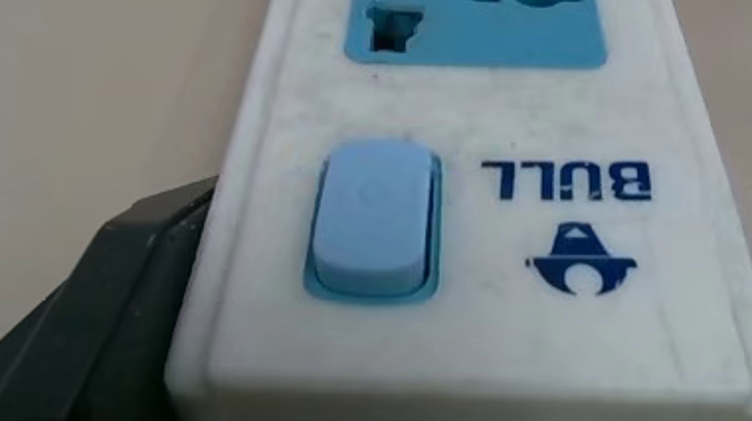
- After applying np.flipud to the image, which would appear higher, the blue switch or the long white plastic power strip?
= the long white plastic power strip
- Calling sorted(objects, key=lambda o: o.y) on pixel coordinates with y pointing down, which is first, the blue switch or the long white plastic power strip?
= the blue switch
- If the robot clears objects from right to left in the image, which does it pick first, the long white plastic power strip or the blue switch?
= the long white plastic power strip
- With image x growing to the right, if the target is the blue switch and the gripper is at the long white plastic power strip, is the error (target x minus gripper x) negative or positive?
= negative
